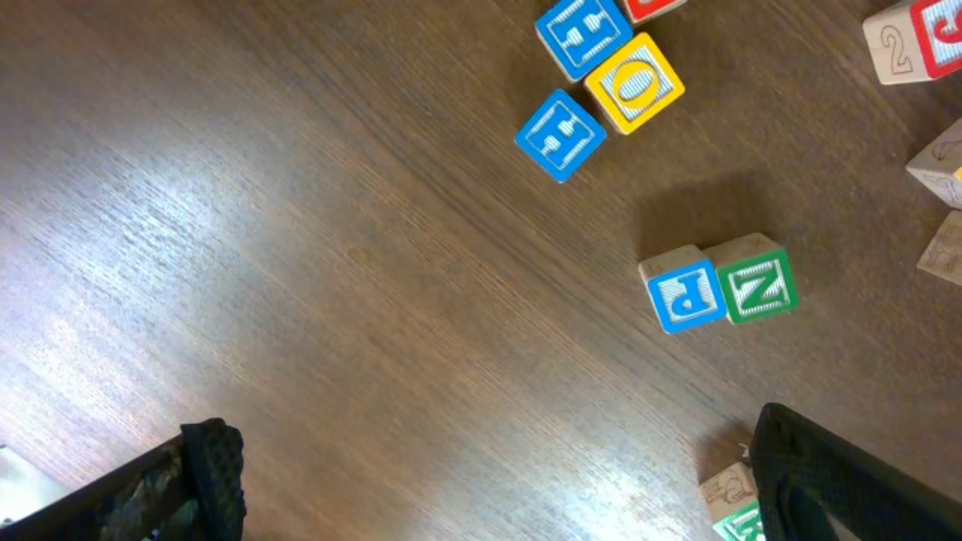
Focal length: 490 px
The alignment correction needed for the plain wooden cube @ (934,166) in the gripper's frame is 0.195 m to the right and 0.021 m up.
In its own frame, the gripper should go toward the yellow cube @ (633,83) by 0.064 m to the right and 0.053 m up.
In the tool frame, the up-or-down offset from the tool line to the blue-faced wooden letter cube @ (559,137) is 0.030 m up.
Distance from the claw tips to the green-faced wooden cube @ (749,260) is estimated at 0.176 m.
The horizontal offset in the image from the tool tip to the blue-faced wooden letter cube @ (559,137) is 0.035 m to the right.
